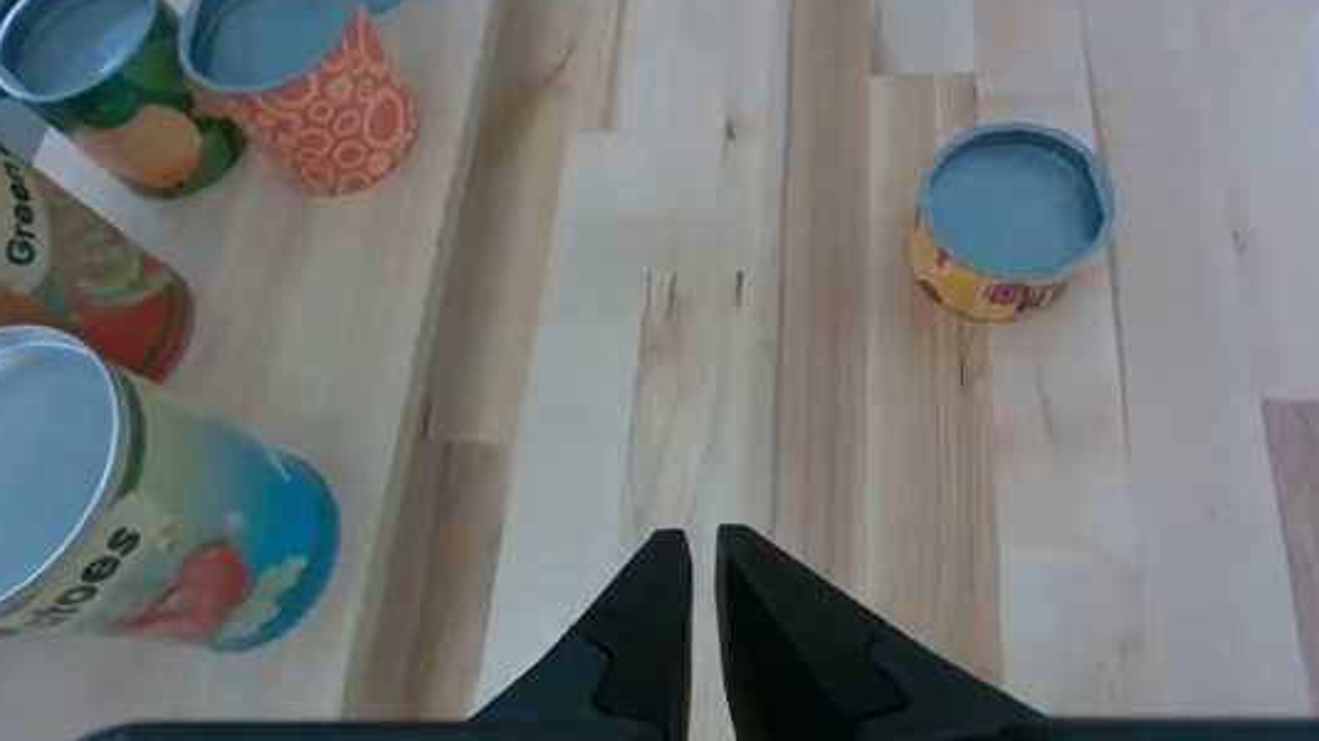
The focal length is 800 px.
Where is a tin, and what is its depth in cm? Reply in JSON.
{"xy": [60, 505], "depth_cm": 17.6}
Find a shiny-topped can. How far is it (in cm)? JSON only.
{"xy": [87, 67], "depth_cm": 28.4}
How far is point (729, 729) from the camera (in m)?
0.268
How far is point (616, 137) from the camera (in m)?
0.360
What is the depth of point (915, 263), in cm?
30.7
